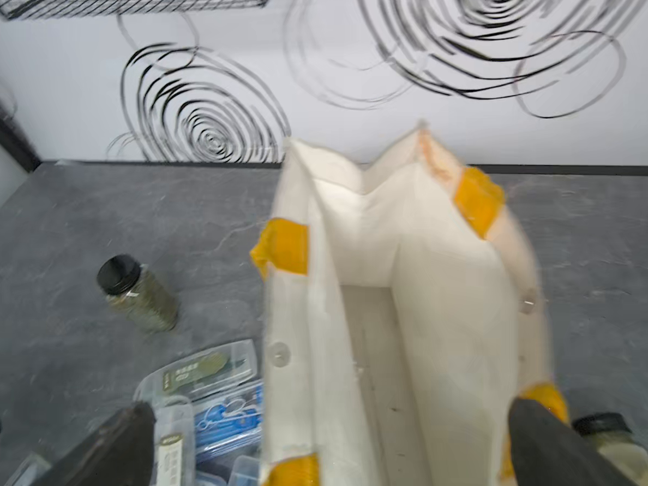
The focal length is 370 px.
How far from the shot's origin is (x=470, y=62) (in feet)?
1.528

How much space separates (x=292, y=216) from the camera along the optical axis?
27.6 centimetres

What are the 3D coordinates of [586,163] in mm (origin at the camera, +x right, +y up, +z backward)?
(399, 114, -537)

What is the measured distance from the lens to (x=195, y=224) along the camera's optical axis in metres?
0.580

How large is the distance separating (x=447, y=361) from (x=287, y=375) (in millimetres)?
163

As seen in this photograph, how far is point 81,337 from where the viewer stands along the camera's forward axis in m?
0.496

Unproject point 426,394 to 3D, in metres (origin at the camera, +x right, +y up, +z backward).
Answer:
(0.097, -0.131, -0.355)

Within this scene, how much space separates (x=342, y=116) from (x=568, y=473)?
0.547 m

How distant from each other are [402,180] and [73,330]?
470 millimetres

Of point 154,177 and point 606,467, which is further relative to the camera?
point 154,177

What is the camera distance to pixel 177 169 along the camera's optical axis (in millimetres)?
667

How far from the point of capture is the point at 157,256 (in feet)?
1.821

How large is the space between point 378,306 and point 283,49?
0.361 meters

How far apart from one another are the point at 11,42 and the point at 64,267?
376 millimetres

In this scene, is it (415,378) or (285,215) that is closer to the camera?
(285,215)

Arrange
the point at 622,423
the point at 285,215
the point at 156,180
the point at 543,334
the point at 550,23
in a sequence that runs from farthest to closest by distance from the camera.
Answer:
the point at 156,180
the point at 550,23
the point at 622,423
the point at 285,215
the point at 543,334

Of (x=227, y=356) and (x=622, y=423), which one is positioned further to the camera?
(x=227, y=356)

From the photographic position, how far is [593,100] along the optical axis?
468mm

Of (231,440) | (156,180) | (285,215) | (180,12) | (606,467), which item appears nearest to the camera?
(606,467)

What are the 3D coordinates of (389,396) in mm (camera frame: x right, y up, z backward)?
(67, -144, -383)

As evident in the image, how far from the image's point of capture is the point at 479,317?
304mm

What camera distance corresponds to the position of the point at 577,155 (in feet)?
1.741

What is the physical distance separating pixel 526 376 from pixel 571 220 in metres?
0.362
